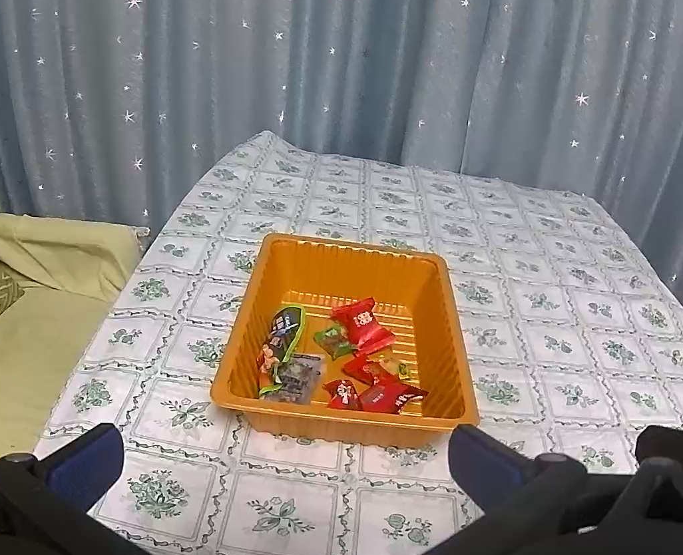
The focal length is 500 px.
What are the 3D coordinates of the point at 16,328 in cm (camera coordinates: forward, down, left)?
(94.3, 10.7, 73.0)

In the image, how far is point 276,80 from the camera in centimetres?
98.8

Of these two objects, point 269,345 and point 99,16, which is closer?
point 269,345

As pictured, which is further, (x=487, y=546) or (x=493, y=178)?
(x=493, y=178)

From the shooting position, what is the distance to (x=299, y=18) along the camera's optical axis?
3.026 ft

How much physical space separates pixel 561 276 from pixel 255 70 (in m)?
0.722

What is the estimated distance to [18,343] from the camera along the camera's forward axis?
910 mm

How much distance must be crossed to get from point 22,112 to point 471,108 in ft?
3.491

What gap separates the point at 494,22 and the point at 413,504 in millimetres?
902

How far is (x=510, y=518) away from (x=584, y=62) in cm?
109.5

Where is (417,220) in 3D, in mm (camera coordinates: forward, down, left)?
(813, -94, -127)

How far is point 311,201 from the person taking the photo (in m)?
0.822

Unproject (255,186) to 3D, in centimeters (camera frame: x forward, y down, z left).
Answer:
(84.9, -16.0, 14.8)

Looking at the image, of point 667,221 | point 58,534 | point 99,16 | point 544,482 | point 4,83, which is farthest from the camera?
point 667,221

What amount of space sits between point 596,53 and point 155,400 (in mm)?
1048

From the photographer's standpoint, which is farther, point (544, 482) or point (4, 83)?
point (4, 83)

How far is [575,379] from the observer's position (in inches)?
20.96

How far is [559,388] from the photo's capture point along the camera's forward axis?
518mm

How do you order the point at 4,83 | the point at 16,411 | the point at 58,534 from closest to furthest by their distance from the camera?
the point at 58,534 → the point at 16,411 → the point at 4,83

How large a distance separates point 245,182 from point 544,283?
52.8 centimetres

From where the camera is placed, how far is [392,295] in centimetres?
60.5

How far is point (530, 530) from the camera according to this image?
0.070 metres

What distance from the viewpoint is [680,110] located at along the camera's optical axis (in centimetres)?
97.2
